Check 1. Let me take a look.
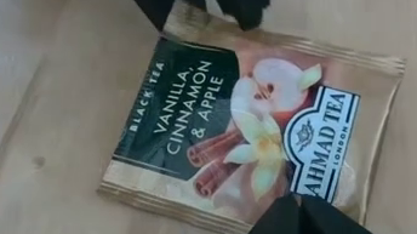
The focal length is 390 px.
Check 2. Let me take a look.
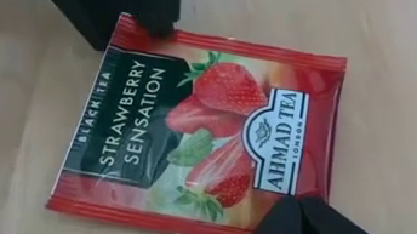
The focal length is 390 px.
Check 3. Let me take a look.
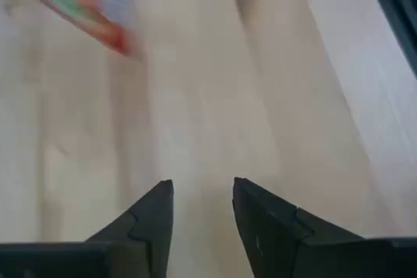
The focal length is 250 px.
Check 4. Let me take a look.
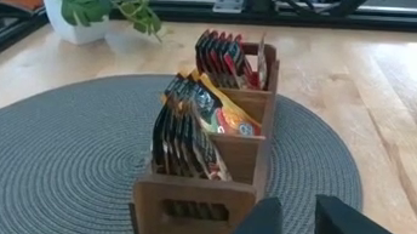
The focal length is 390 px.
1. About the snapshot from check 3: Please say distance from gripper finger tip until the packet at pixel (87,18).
14.7 cm.
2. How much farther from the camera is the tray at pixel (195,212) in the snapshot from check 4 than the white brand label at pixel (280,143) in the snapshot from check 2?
12.1 cm.
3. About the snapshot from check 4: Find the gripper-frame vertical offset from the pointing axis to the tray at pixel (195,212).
6.7 cm down.
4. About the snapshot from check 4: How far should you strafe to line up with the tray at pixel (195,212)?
4.8 cm to the left.
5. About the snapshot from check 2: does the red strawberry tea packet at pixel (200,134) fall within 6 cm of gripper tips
Yep.
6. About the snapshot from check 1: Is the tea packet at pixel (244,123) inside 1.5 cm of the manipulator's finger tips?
Nope.
